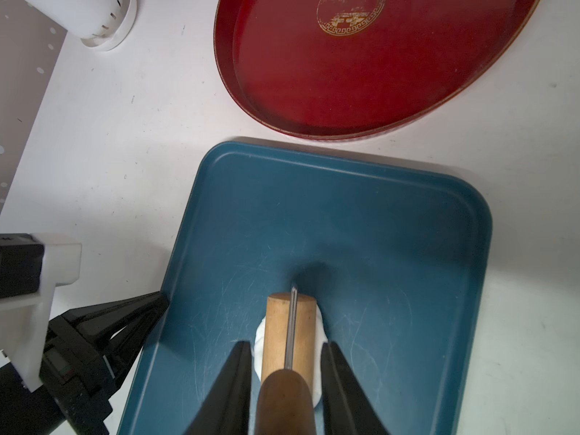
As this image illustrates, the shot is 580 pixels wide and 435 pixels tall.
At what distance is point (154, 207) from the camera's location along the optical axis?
0.968ft

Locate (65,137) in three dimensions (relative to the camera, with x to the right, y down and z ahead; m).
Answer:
(-0.359, -0.118, 0.380)

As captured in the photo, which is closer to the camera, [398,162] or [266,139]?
[398,162]

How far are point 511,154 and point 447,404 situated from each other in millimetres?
174

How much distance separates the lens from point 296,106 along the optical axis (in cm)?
24.8

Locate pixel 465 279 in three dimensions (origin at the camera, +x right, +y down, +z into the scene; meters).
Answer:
(0.127, 0.042, 0.179)

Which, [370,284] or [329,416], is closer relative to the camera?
[329,416]

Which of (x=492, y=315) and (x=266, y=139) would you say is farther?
(x=266, y=139)

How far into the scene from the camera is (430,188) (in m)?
0.195

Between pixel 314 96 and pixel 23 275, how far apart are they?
0.254 metres

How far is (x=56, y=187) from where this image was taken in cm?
36.7

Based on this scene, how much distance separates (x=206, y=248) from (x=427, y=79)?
0.253 m

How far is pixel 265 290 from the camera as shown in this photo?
0.226 m

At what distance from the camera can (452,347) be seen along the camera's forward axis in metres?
0.175

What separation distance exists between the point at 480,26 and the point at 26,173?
63.7 cm

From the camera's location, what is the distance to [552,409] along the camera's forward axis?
0.516 feet

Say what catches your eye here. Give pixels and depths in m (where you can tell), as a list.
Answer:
- red round tray (369, 67): 0.228 m
- wooden roller (289, 327)
- blue board (389, 244): 0.199 m

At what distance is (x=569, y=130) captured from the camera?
0.176m
